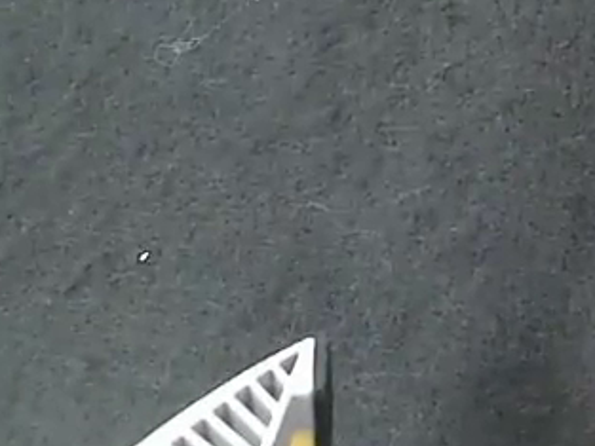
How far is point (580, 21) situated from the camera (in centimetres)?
17.6

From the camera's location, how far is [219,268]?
183 millimetres

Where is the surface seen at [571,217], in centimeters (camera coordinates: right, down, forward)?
(5.3, -0.1, 16.4)

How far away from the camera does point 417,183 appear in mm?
176

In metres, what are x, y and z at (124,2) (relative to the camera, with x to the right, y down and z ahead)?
(-0.042, -0.053, 0.213)

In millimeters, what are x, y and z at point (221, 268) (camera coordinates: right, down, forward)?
(-16, 10, 183)

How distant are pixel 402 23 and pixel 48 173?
87mm

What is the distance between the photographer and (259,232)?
0.600 feet

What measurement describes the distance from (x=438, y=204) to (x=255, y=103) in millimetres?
49

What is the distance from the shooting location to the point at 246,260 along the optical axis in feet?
0.596

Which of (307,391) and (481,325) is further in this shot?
(481,325)

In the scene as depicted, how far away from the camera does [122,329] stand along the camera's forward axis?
185 mm

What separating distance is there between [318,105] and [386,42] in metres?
0.020

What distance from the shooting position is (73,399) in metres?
0.183

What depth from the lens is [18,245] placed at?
0.199 metres

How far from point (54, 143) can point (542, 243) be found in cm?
11.4

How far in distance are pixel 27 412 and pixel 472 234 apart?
99mm

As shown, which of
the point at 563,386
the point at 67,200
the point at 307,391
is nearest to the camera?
the point at 307,391

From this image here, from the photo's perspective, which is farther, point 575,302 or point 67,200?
point 67,200

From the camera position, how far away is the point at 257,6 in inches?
7.93

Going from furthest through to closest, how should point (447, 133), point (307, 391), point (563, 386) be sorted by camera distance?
1. point (447, 133)
2. point (563, 386)
3. point (307, 391)

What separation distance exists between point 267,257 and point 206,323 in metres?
0.018

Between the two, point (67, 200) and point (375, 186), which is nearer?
point (375, 186)
